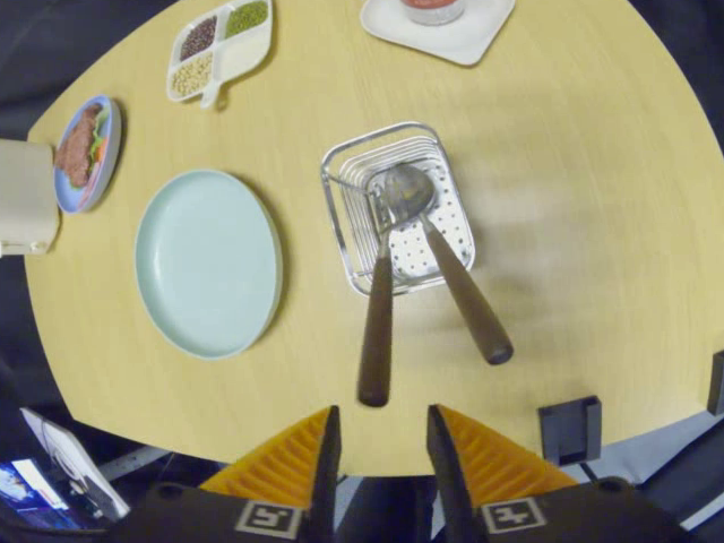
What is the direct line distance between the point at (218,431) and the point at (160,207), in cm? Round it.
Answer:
Looks like 31cm.
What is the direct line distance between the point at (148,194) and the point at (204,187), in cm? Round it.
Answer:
Looks like 11cm.
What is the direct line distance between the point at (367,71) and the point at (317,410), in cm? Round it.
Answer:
Looks like 37cm.
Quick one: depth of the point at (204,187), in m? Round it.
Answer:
About 0.34m.
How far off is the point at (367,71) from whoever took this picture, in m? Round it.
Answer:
Close to 0.28m.
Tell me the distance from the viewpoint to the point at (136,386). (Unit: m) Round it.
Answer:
It's 0.43m away.
